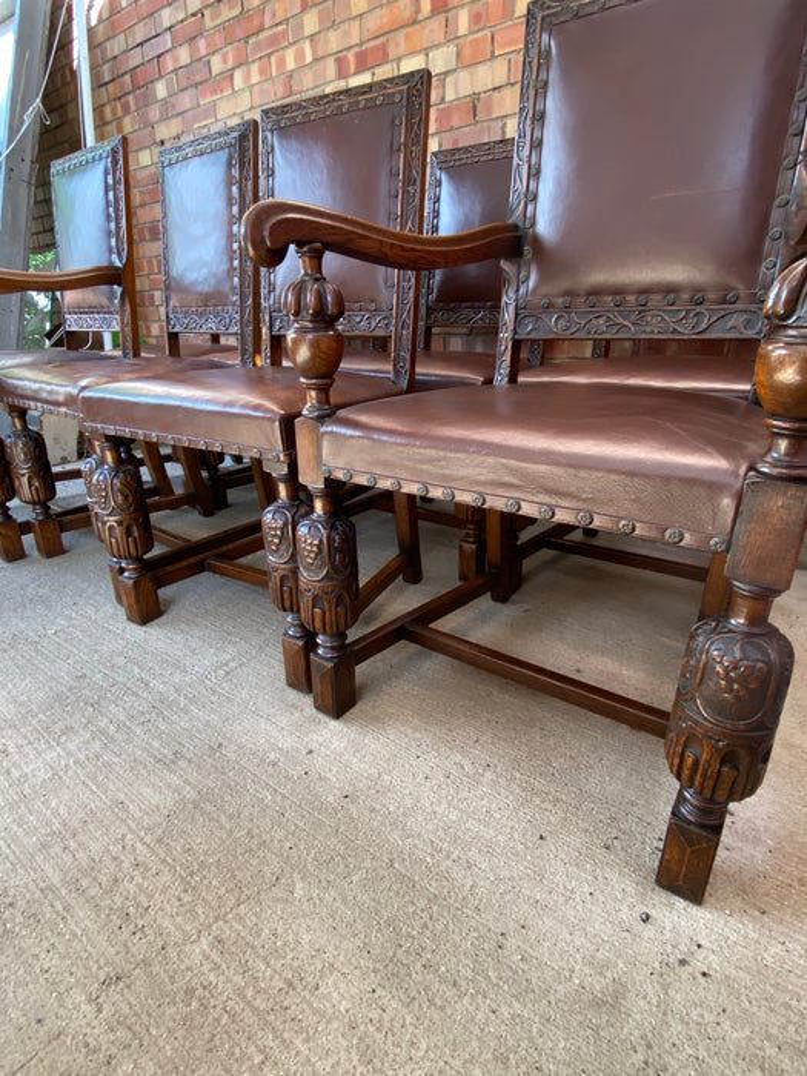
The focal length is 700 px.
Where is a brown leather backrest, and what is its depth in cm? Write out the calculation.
Pixel: (355, 182)
Edges: (346, 89), (395, 378)
Apparent size = sqrt((395 - 346)^2 + (378 - 89)^2) = 293 px
Actual size: about 54.4 cm
Depth = focal length * actual size / apparent size = 700 * 54.4 / 293 = 130.0 cm
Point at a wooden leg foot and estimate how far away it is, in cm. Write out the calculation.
Pixel: (690, 846)
Edges: (681, 896), (700, 798)
Apparent size = sqrt((700 - 681)^2 + (896 - 798)^2) = 100 px
Actual size: about 10.7 cm
Depth = focal length * actual size / apparent size = 700 * 10.7 / 100 = 74.9 cm
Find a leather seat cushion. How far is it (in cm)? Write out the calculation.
Pixel: (563, 454)
Edges: (323, 435), (747, 466)
Apparent size = sqrt((747 - 323)^2 + (466 - 435)^2) = 425 px
Actual size: about 45.3 cm
Depth = focal length * actual size / apparent size = 700 * 45.3 / 425 = 74.6 cm
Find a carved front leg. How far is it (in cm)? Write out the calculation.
Pixel: (718, 738)
Edges: (678, 895), (758, 597)
Apparent size = sqrt((758 - 678)^2 + (895 - 597)^2) = 309 px
Actual size: about 30.5 cm
Depth = focal length * actual size / apparent size = 700 * 30.5 / 309 = 69.1 cm
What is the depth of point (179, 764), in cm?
95.9
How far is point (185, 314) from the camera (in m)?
1.73
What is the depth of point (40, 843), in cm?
84.1
